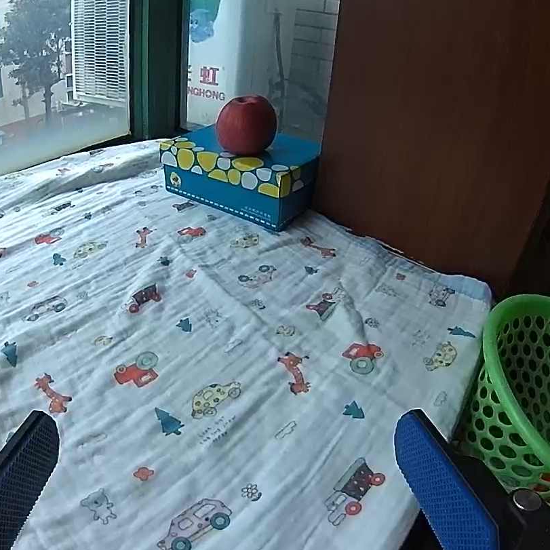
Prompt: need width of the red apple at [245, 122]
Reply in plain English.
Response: Roughly 8.5cm.

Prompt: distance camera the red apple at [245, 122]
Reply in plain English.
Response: 52.5cm or so.

